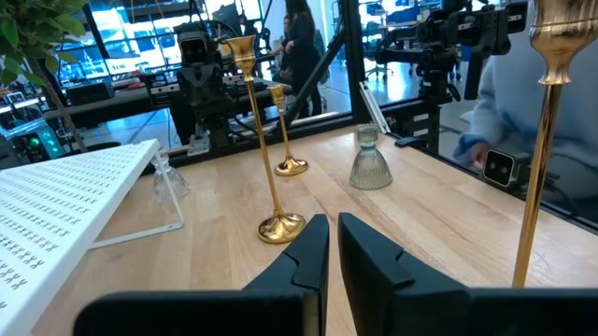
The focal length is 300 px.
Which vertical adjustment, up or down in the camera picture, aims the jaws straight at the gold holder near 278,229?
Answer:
down
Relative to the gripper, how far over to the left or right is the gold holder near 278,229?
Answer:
left 41 mm
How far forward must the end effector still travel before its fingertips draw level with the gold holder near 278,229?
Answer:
about 250 mm
